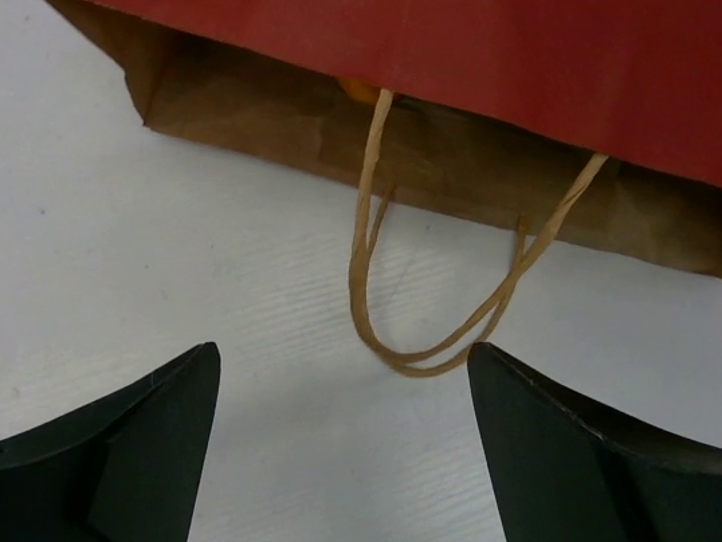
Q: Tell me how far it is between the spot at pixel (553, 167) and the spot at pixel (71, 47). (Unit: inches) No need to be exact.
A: 11 in.
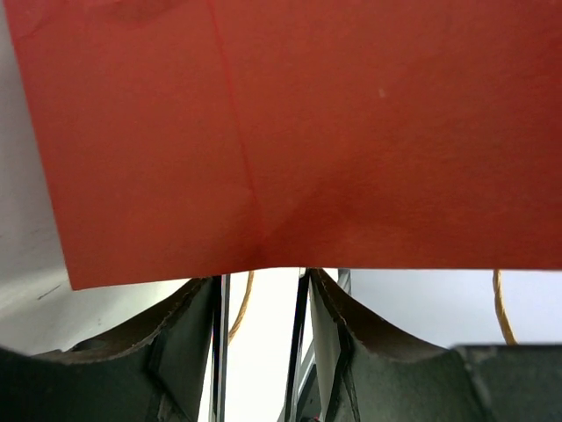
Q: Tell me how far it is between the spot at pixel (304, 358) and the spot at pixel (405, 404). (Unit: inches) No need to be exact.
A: 16 in.
